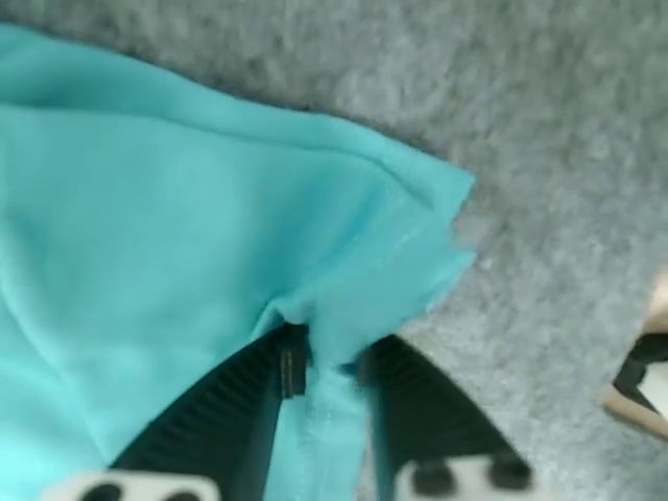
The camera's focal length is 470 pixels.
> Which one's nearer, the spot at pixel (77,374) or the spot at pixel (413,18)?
The spot at pixel (413,18) is the nearer one.
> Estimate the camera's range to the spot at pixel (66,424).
Estimated at 12.4 cm.
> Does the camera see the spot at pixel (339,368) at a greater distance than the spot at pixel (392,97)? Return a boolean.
true
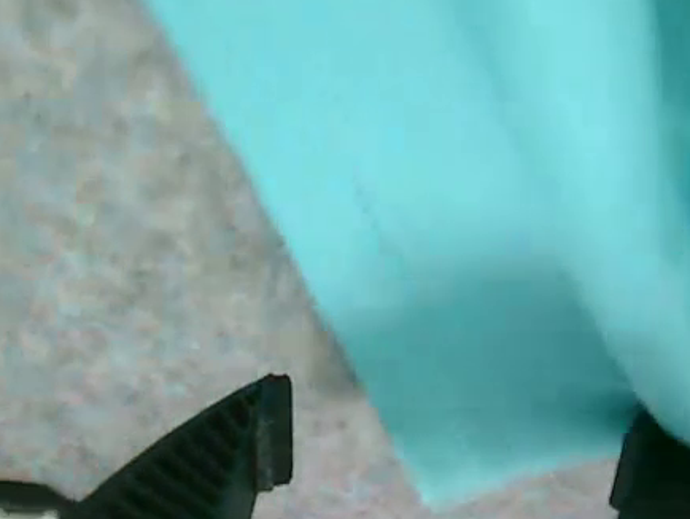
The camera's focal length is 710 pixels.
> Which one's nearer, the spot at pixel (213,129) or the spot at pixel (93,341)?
The spot at pixel (213,129) is the nearer one.
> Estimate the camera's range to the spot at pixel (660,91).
Estimated at 8.8 cm.
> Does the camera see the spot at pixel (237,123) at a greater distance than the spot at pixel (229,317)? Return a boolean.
false
